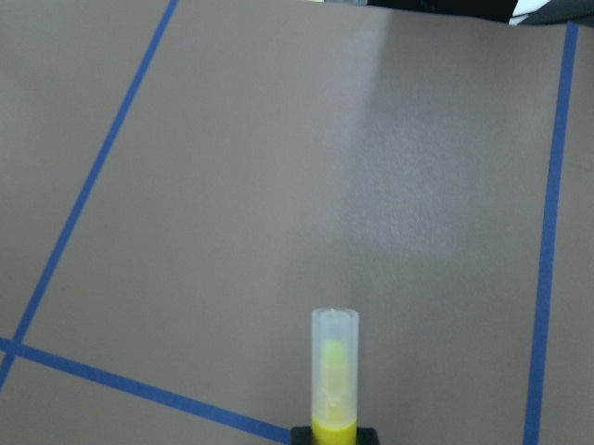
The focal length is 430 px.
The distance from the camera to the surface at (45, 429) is 13.1 in.
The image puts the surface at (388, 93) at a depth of 15.8 in.
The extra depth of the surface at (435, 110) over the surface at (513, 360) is 3.0 in.
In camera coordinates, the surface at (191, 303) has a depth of 13.9 in.
